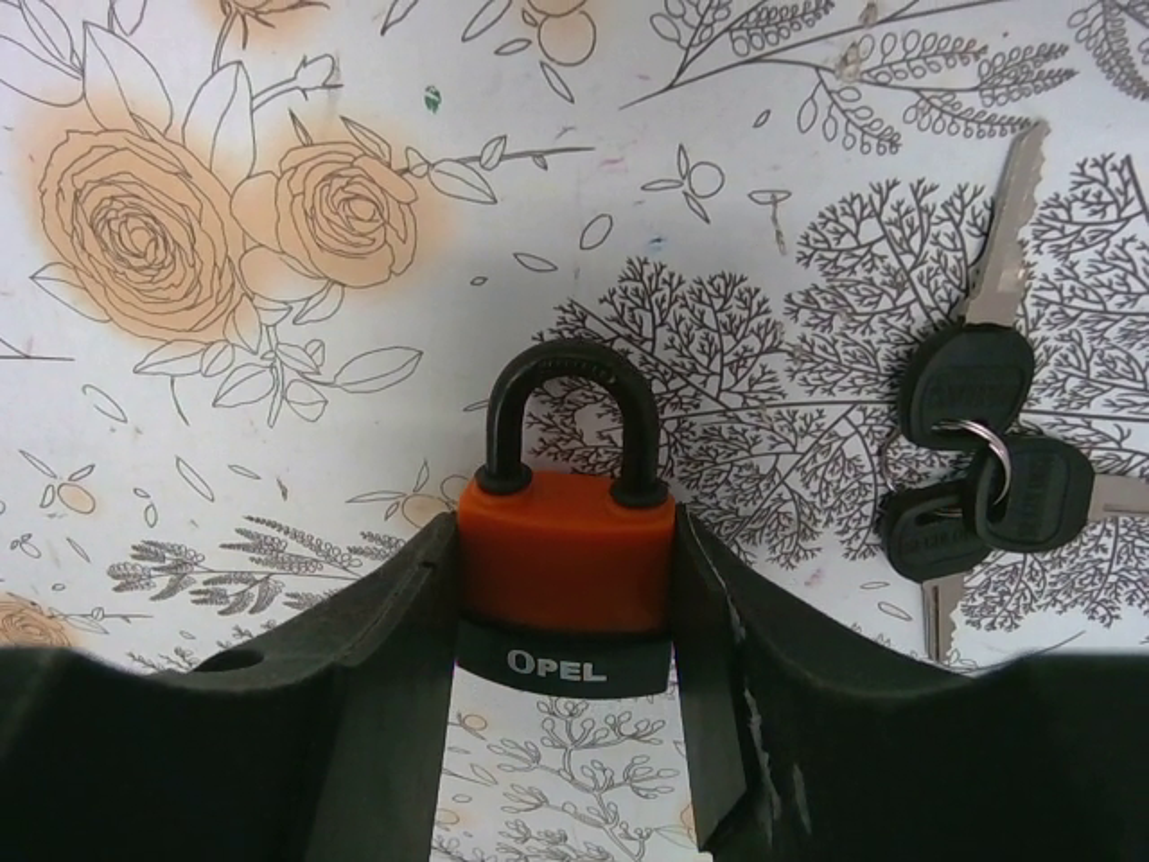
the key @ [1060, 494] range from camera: 0.130 m
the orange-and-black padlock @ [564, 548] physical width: 0.040 m
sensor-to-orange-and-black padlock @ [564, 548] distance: 0.130 m
